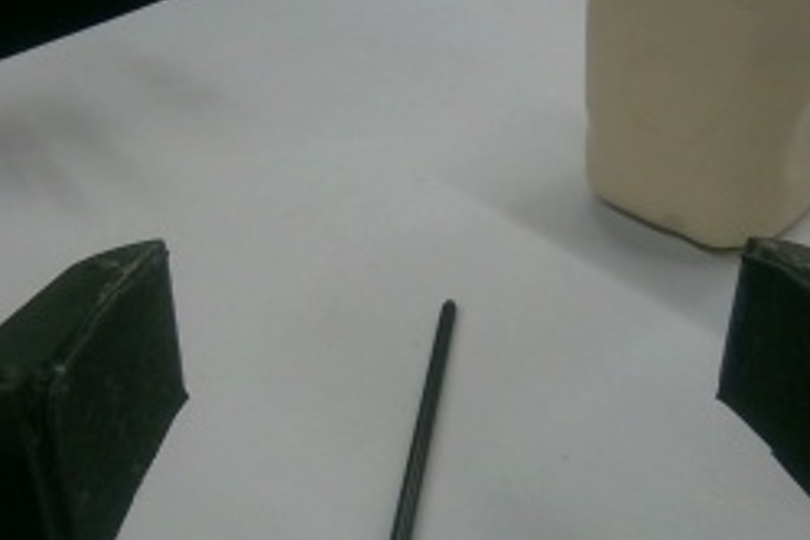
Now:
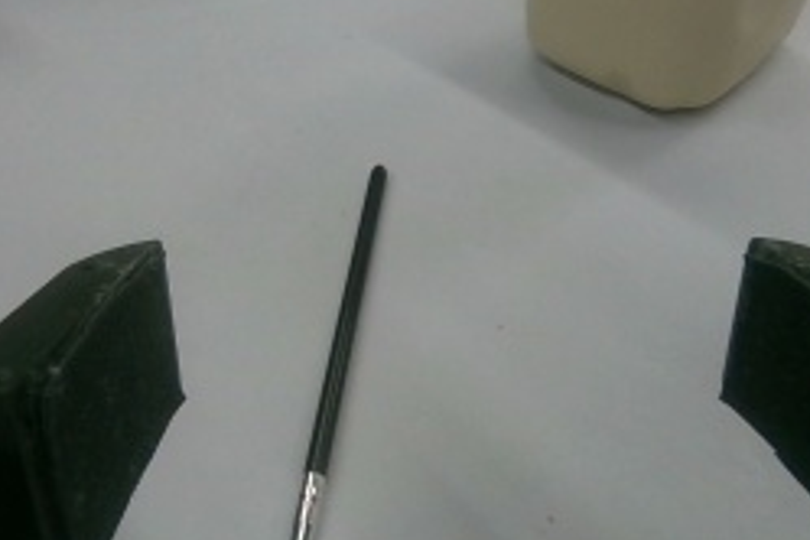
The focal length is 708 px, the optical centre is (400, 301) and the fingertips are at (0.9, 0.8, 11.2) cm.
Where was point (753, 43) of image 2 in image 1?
[803, 187]
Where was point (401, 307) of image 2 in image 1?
[470, 437]
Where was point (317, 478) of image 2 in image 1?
out of view
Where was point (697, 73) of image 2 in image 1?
[751, 211]
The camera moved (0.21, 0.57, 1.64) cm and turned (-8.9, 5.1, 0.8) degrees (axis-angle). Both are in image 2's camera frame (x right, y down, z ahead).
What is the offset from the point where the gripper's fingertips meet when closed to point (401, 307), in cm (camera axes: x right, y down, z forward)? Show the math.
In image 1: (470, 437)
Lens distortion: small, but the shift is too small to rely on once the turn is undone
Estimated depth ≈ 20.7 cm
Right of the camera = (x - centre x) × depth / focal length = (401 - 400) × 20.7 / 708 = 0.0 cm
Down from the camera = (y - centre y) × depth / focal length = (307 - 301) × 20.7 / 708 = 0.2 cm
From the fingertips = (right, down, depth) - fingertips = (0.0, 0.2, 20.7) - (0.9, 0.8, 11.2) = (-0.9, -0.6, 9.5) cm
Between the fingers? no
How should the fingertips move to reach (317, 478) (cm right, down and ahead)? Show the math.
In image 1: out of view, so can't triangulate
Estimated depth ≈ 17.4 cm
Right of the camera = (x - centre x) × depth / focal length = (317 - 400) × 17.4 / 708 = -2.0 cm
Down from the camera = (y - centre y) × depth / focal length = (478 - 301) × 17.4 / 708 = 4.3 cm
From the fingertips = (right, down, depth) - fingertips = (-2.0, 4.3, 17.4) - (0.9, 0.8, 11.2) = (-2.9, 3.5, 6.2) cm
Between the fingers? no
